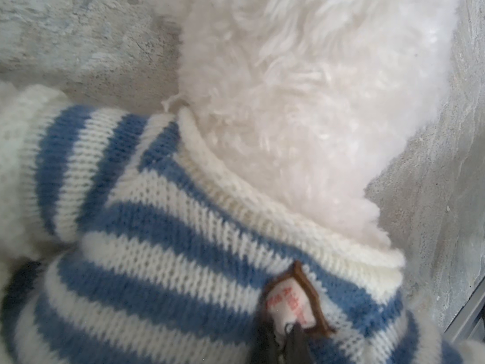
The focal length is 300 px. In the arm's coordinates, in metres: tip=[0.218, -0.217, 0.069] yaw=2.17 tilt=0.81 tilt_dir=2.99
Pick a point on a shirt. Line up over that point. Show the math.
Shirt: at (154, 263)
Going straight down, the gripper lands at: (198, 291)
Error right in the image ≈ -0.037 m
Error up in the image ≈ 0.026 m
Image right, in the arm's axes = (cos(yaw), sin(yaw)) = (cos(2.17), sin(2.17)) = (-0.564, 0.826)
Image up, in the arm's axes = (-sin(yaw), cos(yaw)) = (-0.826, -0.564)
Move = error right × image right + error up × image up = -0.037 × (-0.564, 0.826) + 0.026 × (-0.826, -0.564) = (-0.001, -0.045) m
Goal = tip + move = (0.218, -0.217) + (-0.001, -0.045) = (0.217, -0.262) m
Length of the move = √((-0.001)² + (-0.045)²) = 0.045 m
Already lined up (within 0.02 m)? 0.045 ≥ 0.02, so no
